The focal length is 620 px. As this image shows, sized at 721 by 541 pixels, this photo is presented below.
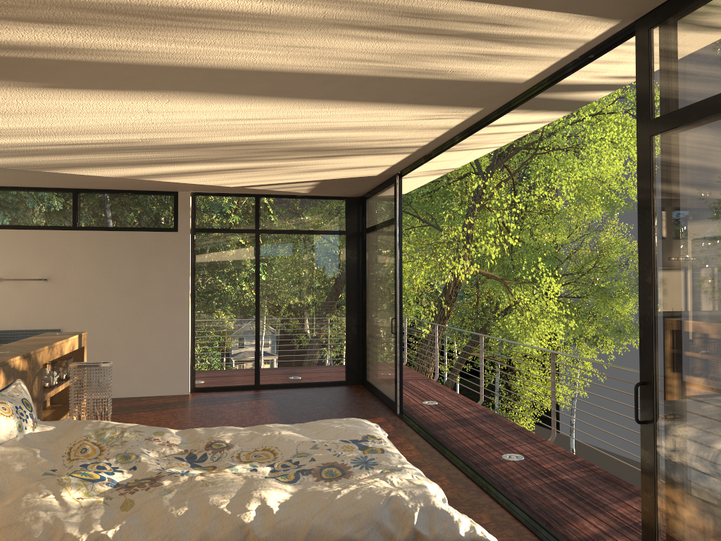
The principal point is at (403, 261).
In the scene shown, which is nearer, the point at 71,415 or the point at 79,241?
the point at 71,415

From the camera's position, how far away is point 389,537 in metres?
2.20

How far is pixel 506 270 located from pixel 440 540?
41.3ft

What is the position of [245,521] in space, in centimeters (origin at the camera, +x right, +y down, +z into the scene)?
(-55, 89, 214)

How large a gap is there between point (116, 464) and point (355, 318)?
18.3ft

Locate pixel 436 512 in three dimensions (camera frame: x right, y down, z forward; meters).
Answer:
(0.12, 0.92, 2.29)

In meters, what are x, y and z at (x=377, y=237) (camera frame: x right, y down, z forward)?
(-0.32, -0.28, 7.39)

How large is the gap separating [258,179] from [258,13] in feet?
11.7

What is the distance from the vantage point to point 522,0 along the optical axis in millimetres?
2152

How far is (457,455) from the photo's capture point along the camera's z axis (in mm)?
4906

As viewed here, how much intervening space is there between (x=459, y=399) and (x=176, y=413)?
3.11m

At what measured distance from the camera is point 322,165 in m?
5.16

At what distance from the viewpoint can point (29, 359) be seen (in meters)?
3.76

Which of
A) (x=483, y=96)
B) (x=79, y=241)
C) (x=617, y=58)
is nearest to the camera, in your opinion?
(x=617, y=58)

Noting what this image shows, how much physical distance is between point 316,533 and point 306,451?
873 mm

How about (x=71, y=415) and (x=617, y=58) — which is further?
(x=71, y=415)

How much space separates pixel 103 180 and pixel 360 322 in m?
4.08

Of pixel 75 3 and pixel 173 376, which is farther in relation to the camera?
pixel 173 376

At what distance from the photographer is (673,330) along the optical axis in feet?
7.73

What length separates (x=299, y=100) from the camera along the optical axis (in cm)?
301

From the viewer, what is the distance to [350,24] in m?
2.13

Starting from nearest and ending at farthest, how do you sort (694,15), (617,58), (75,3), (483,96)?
1. (75,3)
2. (694,15)
3. (617,58)
4. (483,96)

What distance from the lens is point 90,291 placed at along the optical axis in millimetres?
7326
